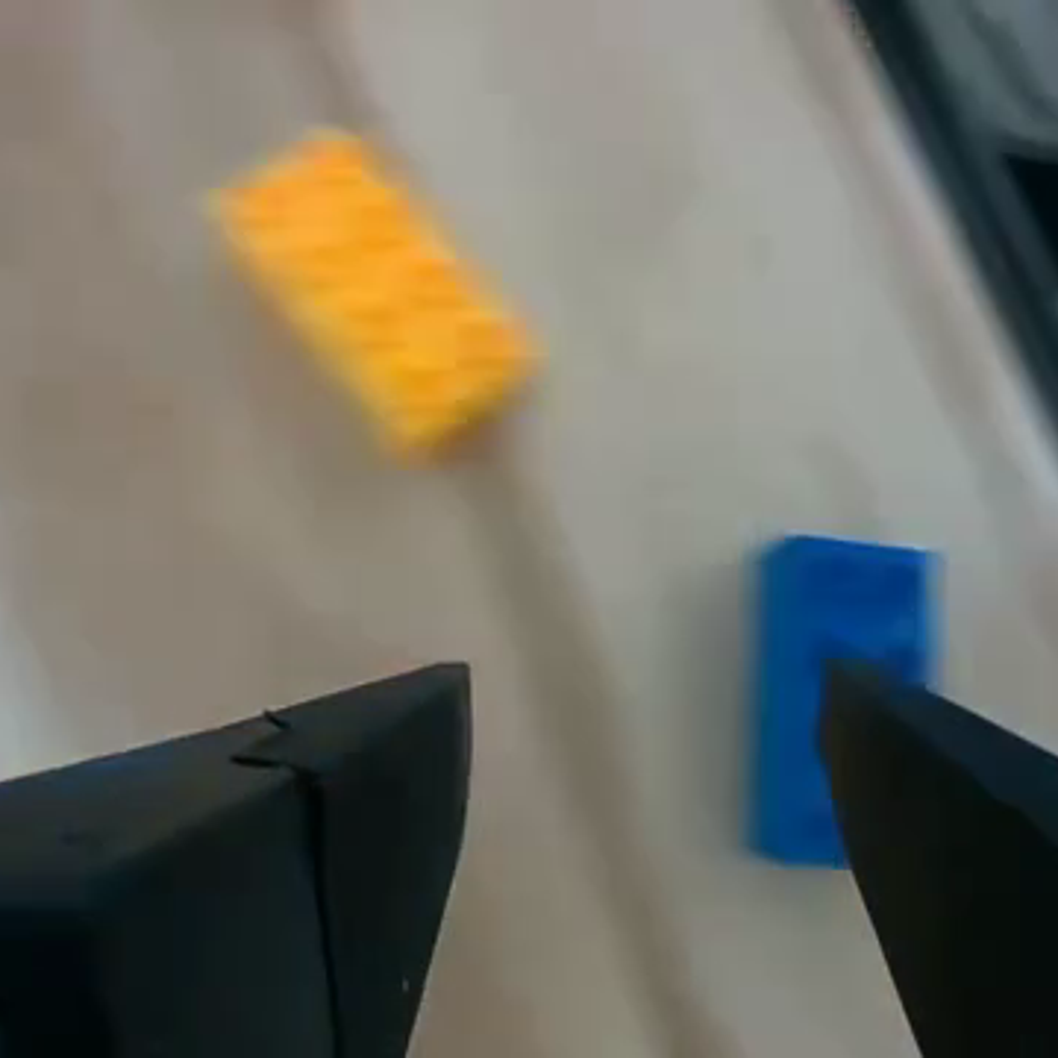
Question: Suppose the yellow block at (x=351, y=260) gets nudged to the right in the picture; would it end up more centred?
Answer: Yes.

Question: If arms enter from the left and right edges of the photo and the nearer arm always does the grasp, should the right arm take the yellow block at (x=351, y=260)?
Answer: No.

